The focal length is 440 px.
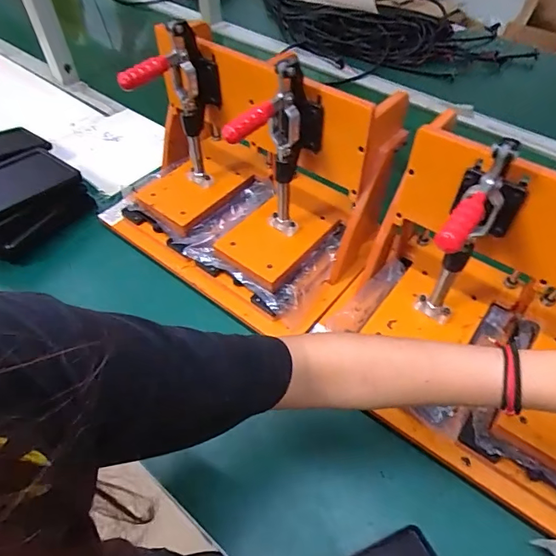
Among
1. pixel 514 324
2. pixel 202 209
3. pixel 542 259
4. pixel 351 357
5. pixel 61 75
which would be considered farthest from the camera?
pixel 61 75

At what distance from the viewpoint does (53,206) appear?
2.187 feet

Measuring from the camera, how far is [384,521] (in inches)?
17.38

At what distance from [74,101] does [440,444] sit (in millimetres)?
962

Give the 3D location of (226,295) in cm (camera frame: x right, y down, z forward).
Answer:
(-6.8, 2.3, 58.7)

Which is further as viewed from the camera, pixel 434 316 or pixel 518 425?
pixel 434 316

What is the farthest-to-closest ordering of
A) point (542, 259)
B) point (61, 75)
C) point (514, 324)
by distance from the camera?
point (61, 75) > point (514, 324) > point (542, 259)

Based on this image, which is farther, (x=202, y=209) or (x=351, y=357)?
(x=202, y=209)

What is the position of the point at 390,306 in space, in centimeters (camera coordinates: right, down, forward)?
(13.3, 3.4, 52.2)

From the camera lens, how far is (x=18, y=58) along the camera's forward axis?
3.453ft

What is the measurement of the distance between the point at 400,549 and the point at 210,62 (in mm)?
565

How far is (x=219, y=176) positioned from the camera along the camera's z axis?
26.53 inches

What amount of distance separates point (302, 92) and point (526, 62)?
886 millimetres

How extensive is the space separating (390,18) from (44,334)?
1185 millimetres

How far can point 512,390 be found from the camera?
0.338 metres

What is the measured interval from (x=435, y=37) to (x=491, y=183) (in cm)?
87.8

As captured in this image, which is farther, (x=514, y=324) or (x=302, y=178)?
(x=302, y=178)

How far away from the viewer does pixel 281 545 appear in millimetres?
435

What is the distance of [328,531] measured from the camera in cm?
44.1

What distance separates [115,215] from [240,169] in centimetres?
20.6

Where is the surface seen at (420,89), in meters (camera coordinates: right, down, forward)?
(0.331, -0.437, 1.021)

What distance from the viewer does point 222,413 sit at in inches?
13.18

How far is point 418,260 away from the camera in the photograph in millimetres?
564
